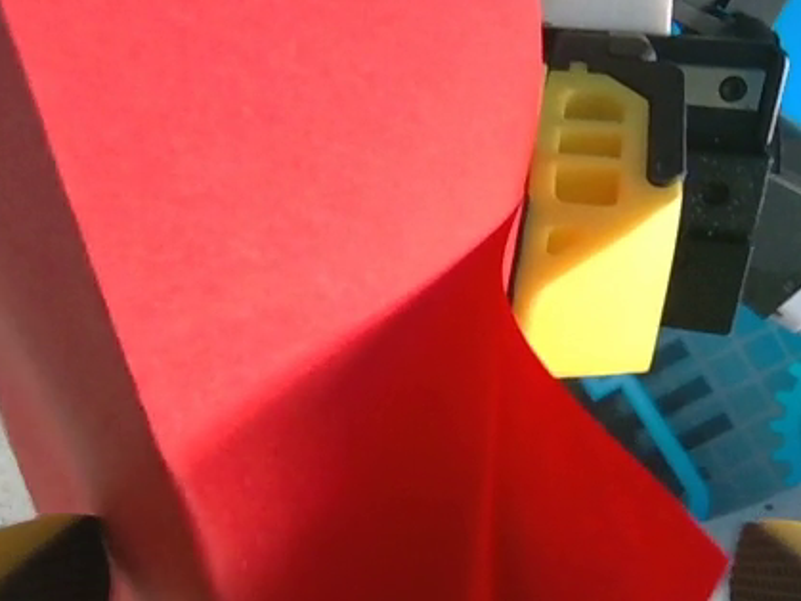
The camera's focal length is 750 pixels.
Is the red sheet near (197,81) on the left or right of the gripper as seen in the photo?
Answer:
Left for the red sheet.
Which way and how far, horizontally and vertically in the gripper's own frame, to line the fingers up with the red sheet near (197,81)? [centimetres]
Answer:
Move 2.2 cm left and 5.7 cm up.
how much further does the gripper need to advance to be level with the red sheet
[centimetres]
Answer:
0.7 cm along the approach axis.
